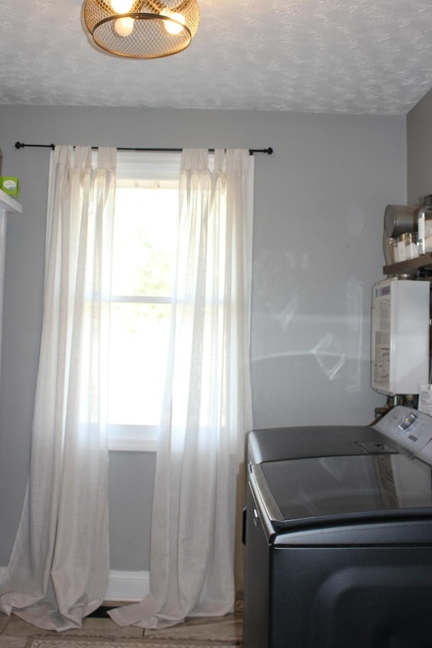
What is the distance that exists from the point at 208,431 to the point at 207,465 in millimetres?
164

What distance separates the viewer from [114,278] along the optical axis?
2.95 meters

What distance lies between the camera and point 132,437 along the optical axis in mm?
2884

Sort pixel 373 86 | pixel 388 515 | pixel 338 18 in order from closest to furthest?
pixel 388 515 → pixel 338 18 → pixel 373 86

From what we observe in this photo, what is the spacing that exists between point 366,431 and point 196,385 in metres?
0.86

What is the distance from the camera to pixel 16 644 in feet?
8.08

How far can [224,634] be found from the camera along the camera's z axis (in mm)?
2586

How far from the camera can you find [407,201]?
2850 millimetres

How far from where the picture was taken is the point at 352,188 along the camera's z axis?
2881 millimetres

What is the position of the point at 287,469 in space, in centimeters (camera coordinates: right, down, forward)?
(21, 43, 171)

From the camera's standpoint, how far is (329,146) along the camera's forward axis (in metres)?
2.88

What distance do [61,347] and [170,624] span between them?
1358mm

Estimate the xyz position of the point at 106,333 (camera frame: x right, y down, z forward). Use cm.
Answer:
(-53, 4, 278)

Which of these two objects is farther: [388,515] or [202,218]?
[202,218]

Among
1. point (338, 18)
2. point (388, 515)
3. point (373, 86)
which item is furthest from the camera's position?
point (373, 86)

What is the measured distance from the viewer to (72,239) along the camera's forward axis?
2807mm

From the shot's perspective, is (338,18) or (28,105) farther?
(28,105)

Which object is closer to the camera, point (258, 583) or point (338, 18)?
point (258, 583)

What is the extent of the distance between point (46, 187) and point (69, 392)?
3.41 feet

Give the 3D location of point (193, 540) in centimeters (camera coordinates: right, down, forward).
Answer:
(-11, 102, 275)

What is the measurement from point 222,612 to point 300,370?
118 centimetres

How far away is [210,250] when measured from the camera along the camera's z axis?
280 cm

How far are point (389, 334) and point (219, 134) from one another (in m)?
1.31
